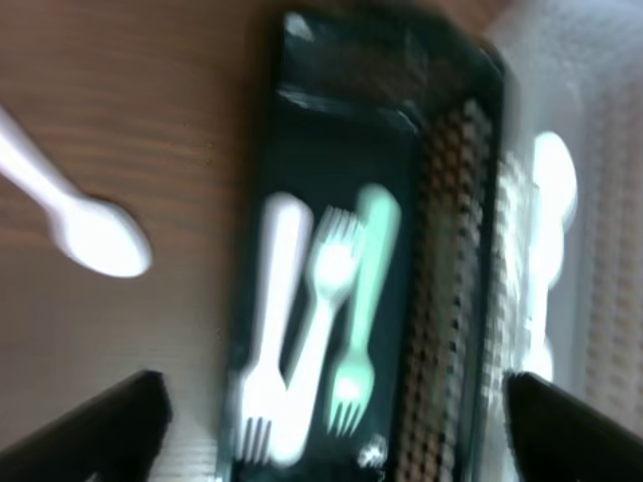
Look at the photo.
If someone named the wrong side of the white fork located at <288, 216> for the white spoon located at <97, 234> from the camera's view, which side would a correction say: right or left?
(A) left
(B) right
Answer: (A)
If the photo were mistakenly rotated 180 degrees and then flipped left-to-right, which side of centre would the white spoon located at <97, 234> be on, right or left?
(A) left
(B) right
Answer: (A)
